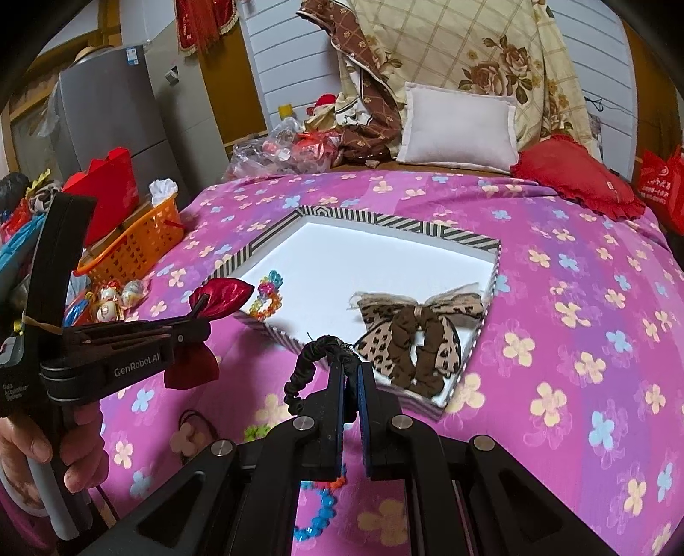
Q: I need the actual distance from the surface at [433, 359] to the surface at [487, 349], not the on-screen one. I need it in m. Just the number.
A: 0.066
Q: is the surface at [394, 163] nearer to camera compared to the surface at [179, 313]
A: No
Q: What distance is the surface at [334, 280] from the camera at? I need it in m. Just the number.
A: 0.329
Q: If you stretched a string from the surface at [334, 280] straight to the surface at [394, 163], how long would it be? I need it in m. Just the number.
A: 0.665
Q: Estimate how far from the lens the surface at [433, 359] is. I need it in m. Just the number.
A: 0.203
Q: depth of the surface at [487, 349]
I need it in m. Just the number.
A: 0.221
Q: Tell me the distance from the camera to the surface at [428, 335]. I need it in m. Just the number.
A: 0.215
